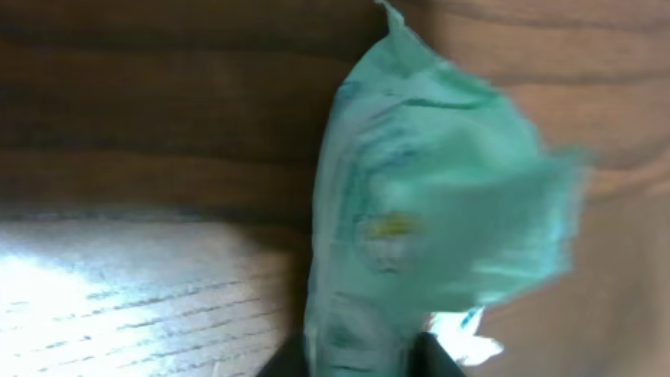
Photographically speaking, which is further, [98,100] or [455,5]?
[455,5]

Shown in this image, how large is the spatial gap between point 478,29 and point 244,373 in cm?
11.1

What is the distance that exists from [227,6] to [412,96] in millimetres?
40

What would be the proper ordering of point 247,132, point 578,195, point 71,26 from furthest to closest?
point 578,195 > point 247,132 > point 71,26

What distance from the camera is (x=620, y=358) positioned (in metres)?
0.271

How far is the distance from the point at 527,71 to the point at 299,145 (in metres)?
0.075

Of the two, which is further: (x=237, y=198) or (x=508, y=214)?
(x=237, y=198)

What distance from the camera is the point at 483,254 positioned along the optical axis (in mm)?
85

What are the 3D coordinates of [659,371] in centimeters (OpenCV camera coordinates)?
(23.3, 13.2, 32.2)

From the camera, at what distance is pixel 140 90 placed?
3.47 inches

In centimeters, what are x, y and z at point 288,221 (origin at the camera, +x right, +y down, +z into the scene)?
(-1.1, 0.8, 11.6)

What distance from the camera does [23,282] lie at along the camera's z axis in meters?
0.091

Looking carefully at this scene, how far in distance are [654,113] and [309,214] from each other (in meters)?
0.155

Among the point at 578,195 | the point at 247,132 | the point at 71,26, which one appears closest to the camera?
the point at 71,26

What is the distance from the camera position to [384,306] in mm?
87

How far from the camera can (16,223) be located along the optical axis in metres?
0.086

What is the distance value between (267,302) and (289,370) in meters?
0.044

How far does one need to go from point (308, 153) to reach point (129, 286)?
0.159 ft

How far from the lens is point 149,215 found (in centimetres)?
9.8

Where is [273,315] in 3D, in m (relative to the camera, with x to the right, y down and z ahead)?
(-0.016, 0.034, 0.124)

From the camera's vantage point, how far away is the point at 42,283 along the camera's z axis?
0.092 m

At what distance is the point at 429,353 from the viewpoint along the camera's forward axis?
8.1 cm

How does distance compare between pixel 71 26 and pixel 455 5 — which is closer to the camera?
pixel 71 26
